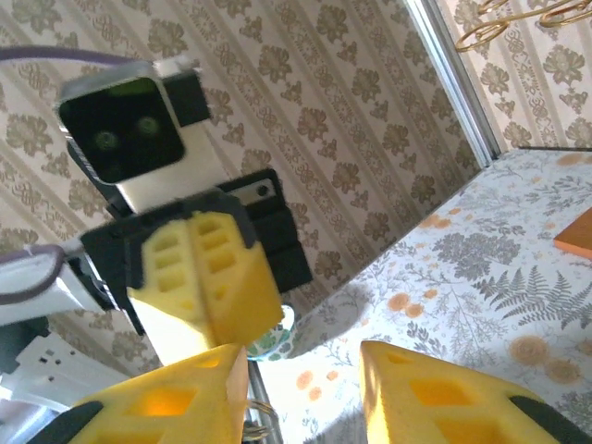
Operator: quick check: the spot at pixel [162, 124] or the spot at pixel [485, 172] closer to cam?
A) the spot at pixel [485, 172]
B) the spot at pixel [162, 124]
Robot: B) the spot at pixel [162, 124]
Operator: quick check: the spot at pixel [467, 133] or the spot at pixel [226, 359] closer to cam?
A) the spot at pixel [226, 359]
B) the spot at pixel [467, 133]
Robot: A) the spot at pixel [226, 359]
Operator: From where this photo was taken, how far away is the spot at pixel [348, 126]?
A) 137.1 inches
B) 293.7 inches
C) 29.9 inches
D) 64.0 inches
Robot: C) 29.9 inches
